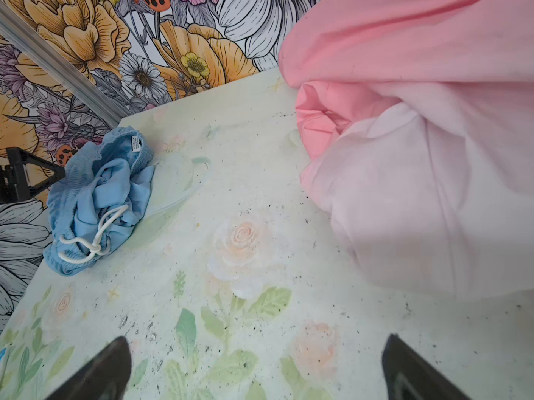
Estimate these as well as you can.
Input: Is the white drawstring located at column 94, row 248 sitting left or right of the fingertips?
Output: left
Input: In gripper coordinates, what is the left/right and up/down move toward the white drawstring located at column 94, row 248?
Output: 26.8 cm left, then 16.9 cm down
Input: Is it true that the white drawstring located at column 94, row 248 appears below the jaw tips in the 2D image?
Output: no
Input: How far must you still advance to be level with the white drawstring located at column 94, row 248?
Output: roughly 29.2 cm
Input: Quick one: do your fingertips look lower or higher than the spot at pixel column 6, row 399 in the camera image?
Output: higher
